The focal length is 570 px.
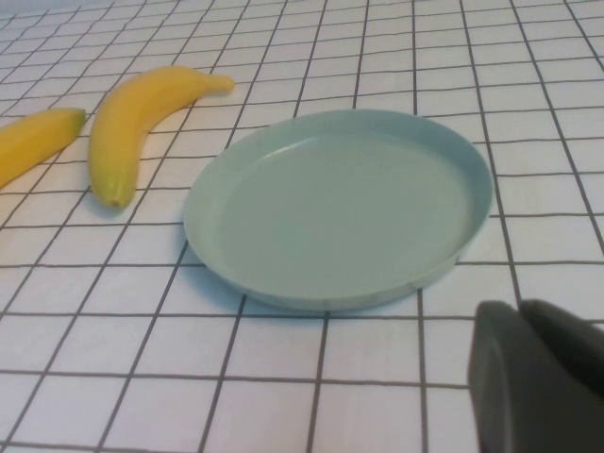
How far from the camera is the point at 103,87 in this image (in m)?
0.578

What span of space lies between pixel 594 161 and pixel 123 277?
308 millimetres

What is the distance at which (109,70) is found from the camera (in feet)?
1.996

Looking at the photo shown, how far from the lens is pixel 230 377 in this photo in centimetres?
28.3

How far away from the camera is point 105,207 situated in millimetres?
412

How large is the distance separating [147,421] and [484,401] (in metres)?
0.223

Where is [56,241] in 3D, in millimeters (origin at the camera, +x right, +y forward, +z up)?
(-164, 389, -2)

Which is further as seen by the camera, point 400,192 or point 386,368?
point 400,192

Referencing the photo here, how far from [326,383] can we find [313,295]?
0.056m

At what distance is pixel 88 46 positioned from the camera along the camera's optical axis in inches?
26.44

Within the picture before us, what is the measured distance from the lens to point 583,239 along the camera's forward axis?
32.3cm

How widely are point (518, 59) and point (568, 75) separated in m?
0.049

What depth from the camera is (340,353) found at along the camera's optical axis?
285 millimetres

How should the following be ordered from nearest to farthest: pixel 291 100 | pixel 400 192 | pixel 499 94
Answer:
pixel 400 192 < pixel 499 94 < pixel 291 100

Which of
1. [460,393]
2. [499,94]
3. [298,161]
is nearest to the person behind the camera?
[460,393]

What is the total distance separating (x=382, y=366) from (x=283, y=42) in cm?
42.1

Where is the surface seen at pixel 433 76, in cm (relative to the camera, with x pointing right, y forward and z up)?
(11.4, 49.3, 13.9)

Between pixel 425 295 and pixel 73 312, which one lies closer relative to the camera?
pixel 425 295

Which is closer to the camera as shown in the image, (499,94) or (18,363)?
(18,363)

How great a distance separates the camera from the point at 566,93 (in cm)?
44.3

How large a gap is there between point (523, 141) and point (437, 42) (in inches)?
7.31

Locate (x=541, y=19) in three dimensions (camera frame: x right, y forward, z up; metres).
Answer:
(0.230, 0.552, 0.210)

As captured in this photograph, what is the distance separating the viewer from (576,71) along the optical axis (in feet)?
1.534
